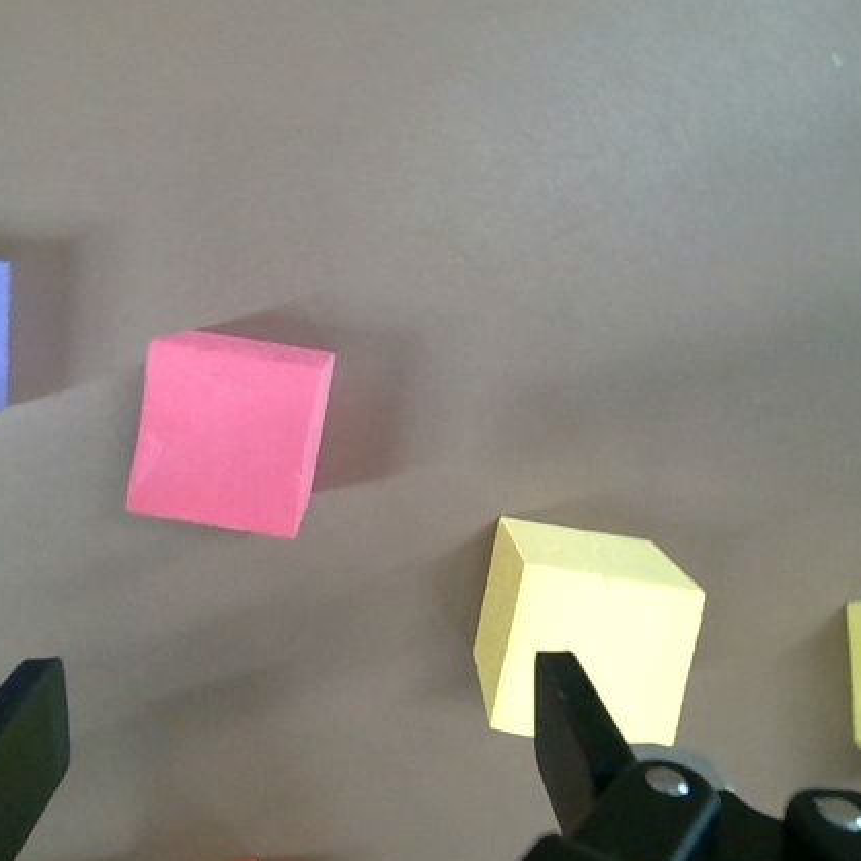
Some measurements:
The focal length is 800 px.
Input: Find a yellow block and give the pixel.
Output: (588, 627)
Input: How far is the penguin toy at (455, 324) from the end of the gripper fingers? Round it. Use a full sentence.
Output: I can't find the penguin toy in this picture.
